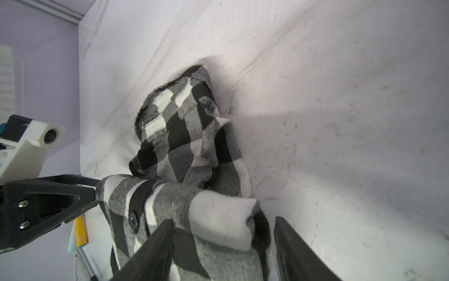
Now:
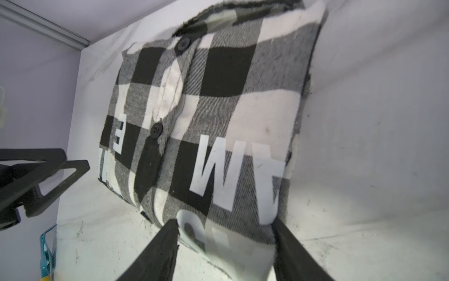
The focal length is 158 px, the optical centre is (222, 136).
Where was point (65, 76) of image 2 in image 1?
[69, 49]
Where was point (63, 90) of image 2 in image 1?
[69, 62]
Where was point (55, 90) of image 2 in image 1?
[63, 62]
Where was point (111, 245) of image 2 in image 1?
[116, 167]
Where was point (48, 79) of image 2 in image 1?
[56, 53]
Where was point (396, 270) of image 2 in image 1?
[264, 89]
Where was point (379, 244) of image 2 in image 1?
[256, 77]
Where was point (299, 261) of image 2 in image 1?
on the gripper
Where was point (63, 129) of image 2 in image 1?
[74, 96]
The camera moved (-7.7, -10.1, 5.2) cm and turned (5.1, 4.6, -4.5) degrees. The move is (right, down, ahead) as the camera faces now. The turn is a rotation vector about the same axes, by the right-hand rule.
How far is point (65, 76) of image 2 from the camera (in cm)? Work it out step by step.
Same point in image 1: (69, 49)
Lens distortion: small, but non-square pixels can throw off triangulation
Estimated depth ~ 44.4 cm
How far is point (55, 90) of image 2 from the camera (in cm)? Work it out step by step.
Same point in image 1: (63, 62)
Lens distortion: small, but non-square pixels can throw off triangulation
Estimated depth ~ 43.3 cm
